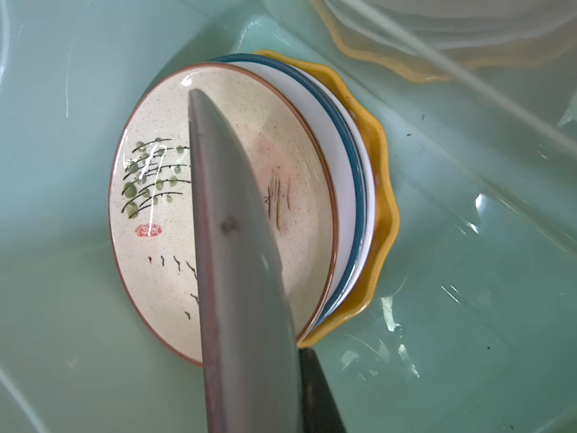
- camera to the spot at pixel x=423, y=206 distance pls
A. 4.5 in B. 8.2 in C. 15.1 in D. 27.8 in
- B
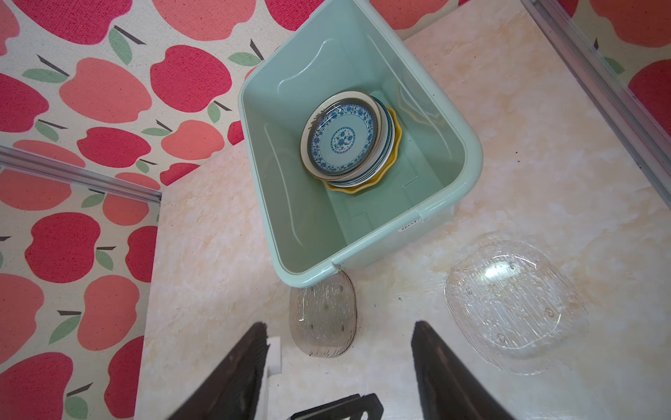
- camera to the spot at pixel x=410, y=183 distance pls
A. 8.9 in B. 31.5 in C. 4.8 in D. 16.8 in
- D
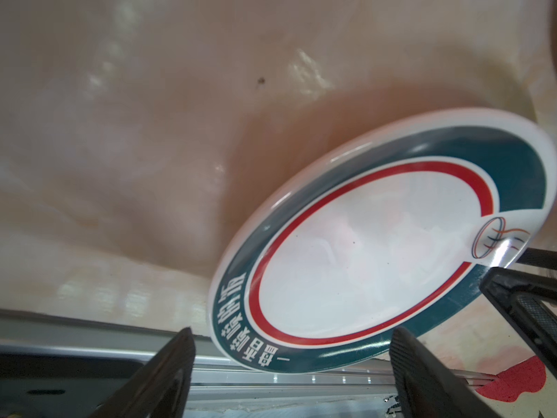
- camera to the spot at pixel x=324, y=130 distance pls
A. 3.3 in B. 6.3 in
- A
